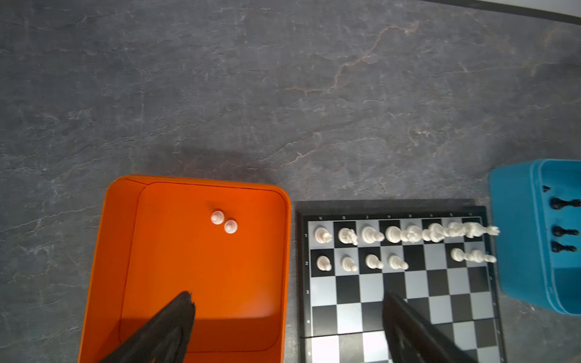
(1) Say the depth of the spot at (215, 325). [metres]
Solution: 0.242
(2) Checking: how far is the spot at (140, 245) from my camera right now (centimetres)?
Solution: 24.3
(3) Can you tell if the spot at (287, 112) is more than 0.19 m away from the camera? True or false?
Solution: true
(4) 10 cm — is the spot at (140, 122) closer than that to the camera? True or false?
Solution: false
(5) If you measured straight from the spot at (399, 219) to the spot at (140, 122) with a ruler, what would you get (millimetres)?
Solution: 361
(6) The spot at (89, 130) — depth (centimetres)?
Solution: 25.5
